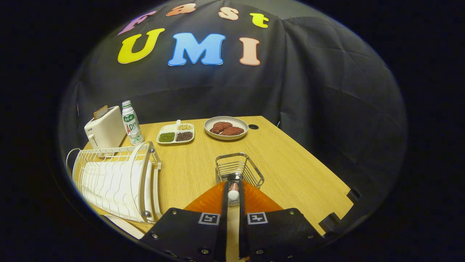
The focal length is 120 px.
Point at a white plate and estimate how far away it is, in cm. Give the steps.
Location: (238, 123)
Edge pixels: (204, 128), (248, 128)
Size in the image = 248 - 204 = 44 px
Physical size ≈ 10.4 cm
Distance from the camera = focal length · physical size / size in the image = 120 · 10.4 / 44 = 28.4 cm
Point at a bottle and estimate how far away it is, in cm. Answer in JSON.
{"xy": [136, 132], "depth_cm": 18.3}
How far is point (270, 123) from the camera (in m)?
0.354
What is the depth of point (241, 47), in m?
0.325
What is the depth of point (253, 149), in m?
0.230
